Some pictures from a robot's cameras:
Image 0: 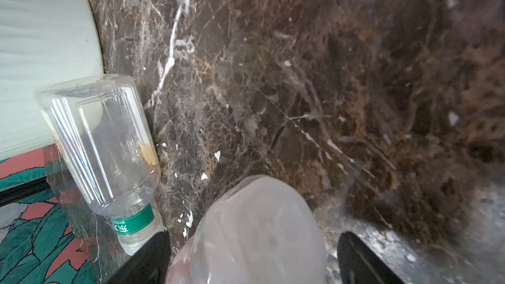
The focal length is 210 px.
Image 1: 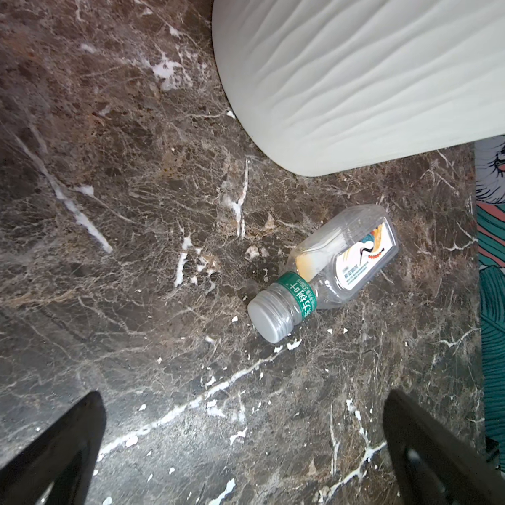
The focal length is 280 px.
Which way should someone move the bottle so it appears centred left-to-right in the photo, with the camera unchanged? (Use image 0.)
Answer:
right
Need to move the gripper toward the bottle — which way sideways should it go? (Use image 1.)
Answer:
right
